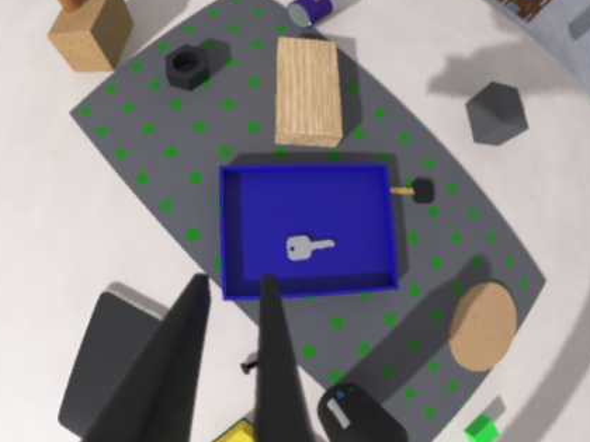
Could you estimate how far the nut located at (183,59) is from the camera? 282mm
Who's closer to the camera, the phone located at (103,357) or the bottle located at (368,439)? the bottle
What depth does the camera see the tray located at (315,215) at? 278mm
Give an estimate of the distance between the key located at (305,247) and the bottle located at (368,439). 154mm
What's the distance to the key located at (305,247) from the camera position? 269mm
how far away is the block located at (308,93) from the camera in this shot 270mm
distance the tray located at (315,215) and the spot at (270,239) 43mm
